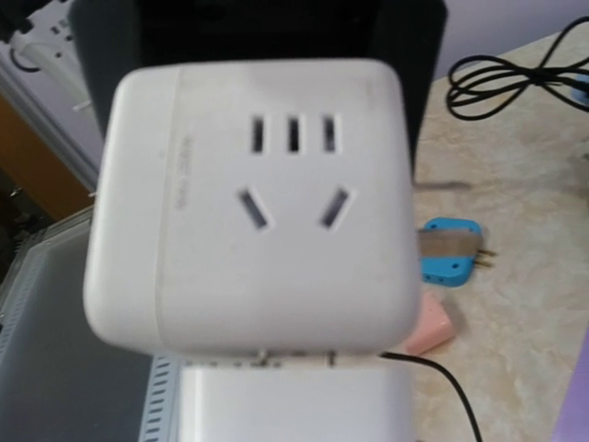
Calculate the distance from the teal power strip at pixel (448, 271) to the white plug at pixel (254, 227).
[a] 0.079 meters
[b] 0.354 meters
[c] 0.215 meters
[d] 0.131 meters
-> b
